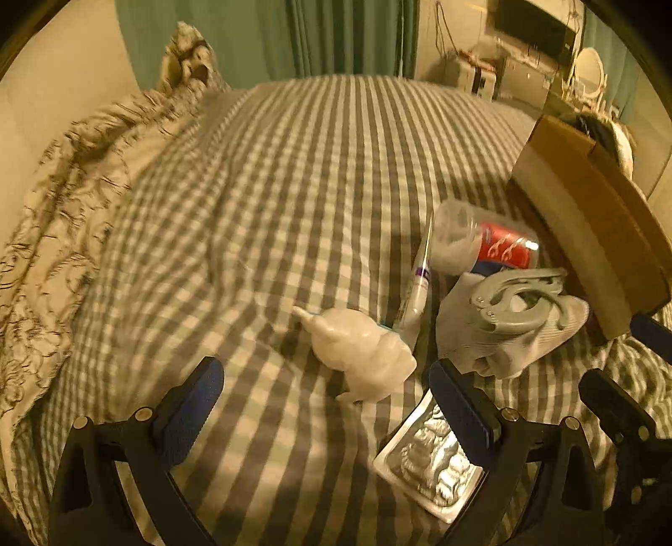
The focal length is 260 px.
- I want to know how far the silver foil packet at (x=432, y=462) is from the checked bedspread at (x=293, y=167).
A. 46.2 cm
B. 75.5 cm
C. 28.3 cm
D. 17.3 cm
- C. 28.3 cm
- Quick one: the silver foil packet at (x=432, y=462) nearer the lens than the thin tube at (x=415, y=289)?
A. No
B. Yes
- B. Yes
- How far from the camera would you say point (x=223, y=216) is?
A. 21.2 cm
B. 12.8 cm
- A. 21.2 cm
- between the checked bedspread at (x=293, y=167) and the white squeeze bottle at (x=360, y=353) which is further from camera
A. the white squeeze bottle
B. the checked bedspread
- B. the checked bedspread
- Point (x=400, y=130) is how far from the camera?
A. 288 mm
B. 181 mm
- A. 288 mm
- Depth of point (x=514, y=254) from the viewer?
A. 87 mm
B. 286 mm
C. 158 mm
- C. 158 mm
